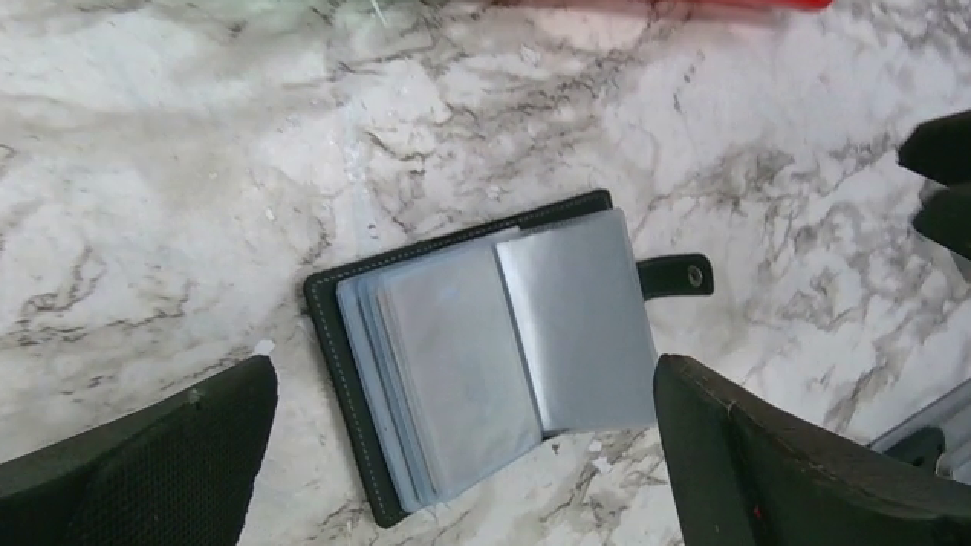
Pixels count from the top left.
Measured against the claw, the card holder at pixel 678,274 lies right.
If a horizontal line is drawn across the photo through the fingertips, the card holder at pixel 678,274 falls above it.
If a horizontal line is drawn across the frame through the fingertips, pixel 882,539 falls below it.
